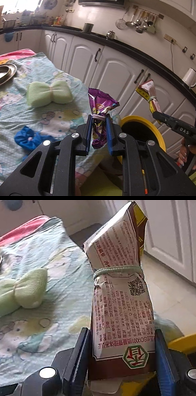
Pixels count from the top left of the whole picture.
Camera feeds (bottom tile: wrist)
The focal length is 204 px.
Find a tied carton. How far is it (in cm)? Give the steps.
Pixel: (120, 299)
Endpoints: (93, 291), (148, 289)
Size in the image = √((148 - 93)² + (291 - 289)²) = 55 px
Physical size ≈ 3.3 cm
Depth = focal length · physical size / size in the image = 204 · 3.3 / 55 = 12.2 cm
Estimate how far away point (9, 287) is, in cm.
33.4
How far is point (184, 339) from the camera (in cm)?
26.6
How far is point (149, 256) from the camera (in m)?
1.36
